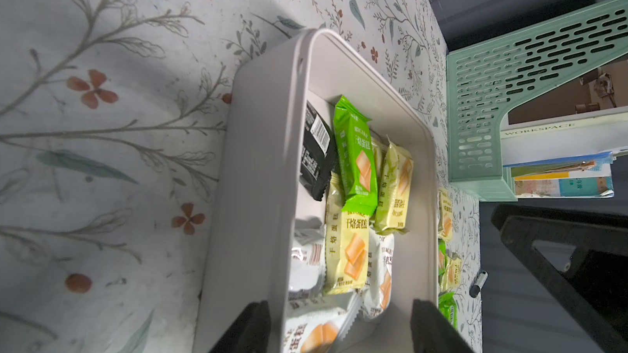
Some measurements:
Report the distance the white packet located at (377, 290) lies ahead of the fingertips along the gripper's heading.
Approximately 91 mm
What advance is still needed to bring the fingertips level with the white storage box located at (250, 282)?
Approximately 14 mm
How much approach distance remains between the fingertips and the black packet located at (320, 145)?
Approximately 115 mm
What up/down adjustment of the end effector, in its own frame, centers it on the black packet located at (320, 145)?
Up: 15 mm
left/right distance from the fingertips to the white packet located at (377, 290)
Right: 35 mm
